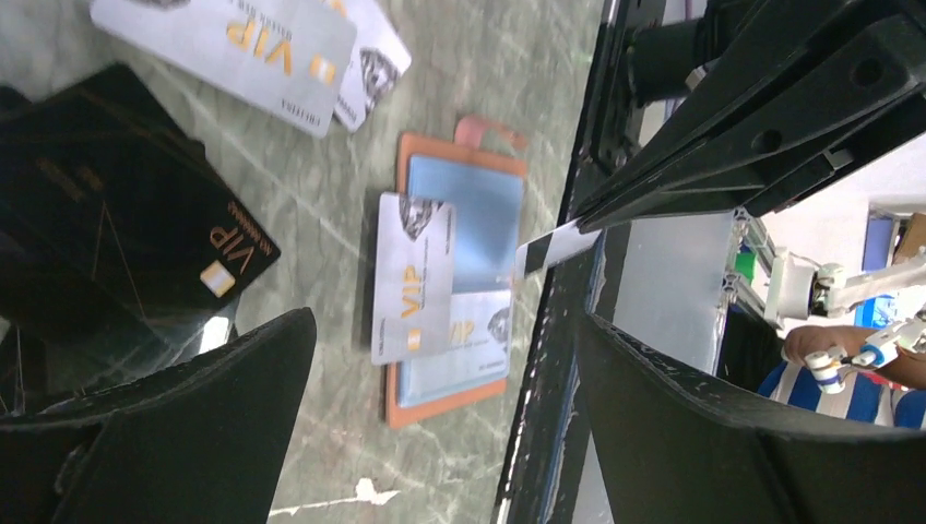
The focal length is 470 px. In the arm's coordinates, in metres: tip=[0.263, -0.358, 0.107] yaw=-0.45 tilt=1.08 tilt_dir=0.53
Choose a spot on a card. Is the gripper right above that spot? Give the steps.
Card: pixel (416, 235)
Where the gripper would land: (300, 291)
Gap right in the picture ≈ 0.061 m
Gap up in the picture ≈ 0.025 m
Picture right, in the arm's axes = (cos(yaw), sin(yaw)) = (cos(-0.45), sin(-0.45)) = (0.900, -0.435)
Picture up, in the arm's axes = (-sin(yaw), cos(yaw)) = (0.435, 0.900)
Move = gap right × picture right + gap up × picture up = 0.061 × (0.900, -0.435) + 0.025 × (0.435, 0.900) = (0.066, -0.004) m
Goal = tip + move = (0.263, -0.358) + (0.066, -0.004) = (0.329, -0.362) m
Distance to move = √(0.066² + (-0.004)²) = 0.066 m
Lined up (within 0.02 m)? 0.066 ≥ 0.02, so no
